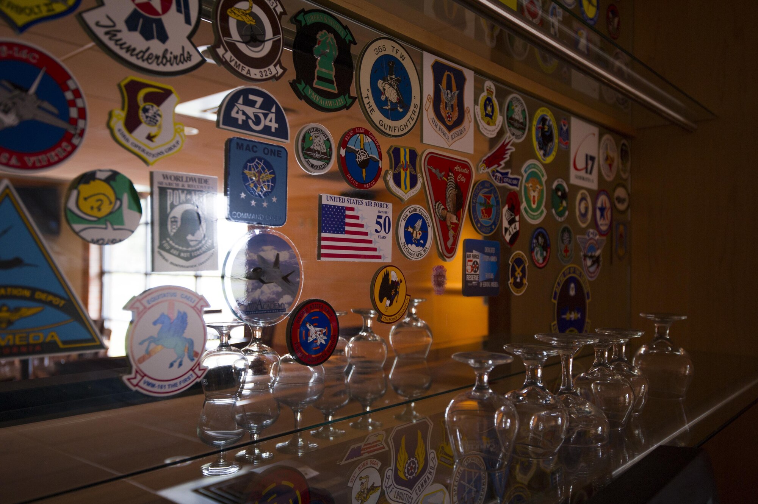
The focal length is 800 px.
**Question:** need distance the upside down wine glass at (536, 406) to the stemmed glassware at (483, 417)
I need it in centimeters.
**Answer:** Looks like 8.6 cm.

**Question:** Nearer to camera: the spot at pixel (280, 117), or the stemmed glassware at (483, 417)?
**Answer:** The stemmed glassware at (483, 417) is closer to the camera.

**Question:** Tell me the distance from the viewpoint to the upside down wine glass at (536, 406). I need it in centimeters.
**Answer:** It's about 89.9 cm away.

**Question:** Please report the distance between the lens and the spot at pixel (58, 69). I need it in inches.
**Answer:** Depth: 31.7 in.

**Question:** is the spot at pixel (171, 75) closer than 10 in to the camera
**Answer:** No

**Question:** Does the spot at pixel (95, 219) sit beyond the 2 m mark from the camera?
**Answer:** No

